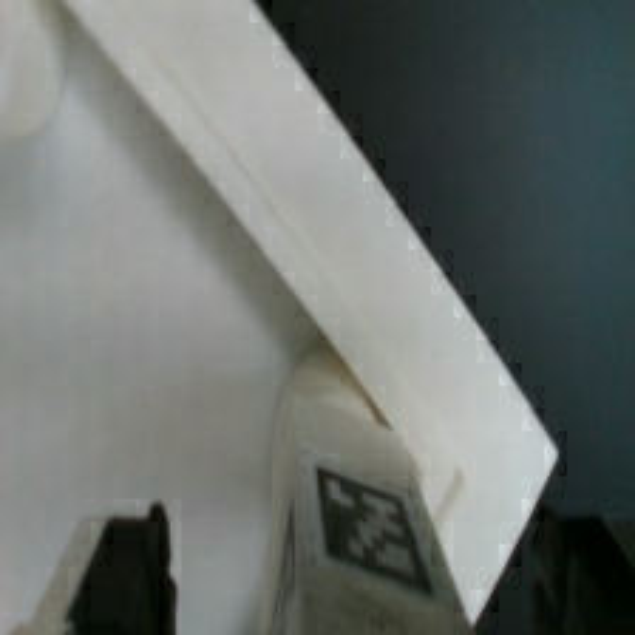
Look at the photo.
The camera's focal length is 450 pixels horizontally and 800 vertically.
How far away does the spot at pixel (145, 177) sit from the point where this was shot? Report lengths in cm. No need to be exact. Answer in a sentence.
The range from the camera to the spot at pixel (145, 177) is 13cm.
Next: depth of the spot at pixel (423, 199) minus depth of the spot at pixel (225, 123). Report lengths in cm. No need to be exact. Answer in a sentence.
Along the depth axis, the spot at pixel (423, 199) lies beyond the spot at pixel (225, 123) by 3cm.
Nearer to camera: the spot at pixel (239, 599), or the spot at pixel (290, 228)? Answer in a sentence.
Of the spot at pixel (239, 599) and the spot at pixel (290, 228), the one in front from the camera's view is the spot at pixel (290, 228).
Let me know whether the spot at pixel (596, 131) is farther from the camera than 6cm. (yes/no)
yes
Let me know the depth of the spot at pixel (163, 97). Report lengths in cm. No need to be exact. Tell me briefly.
The spot at pixel (163, 97) sits 11cm from the camera.
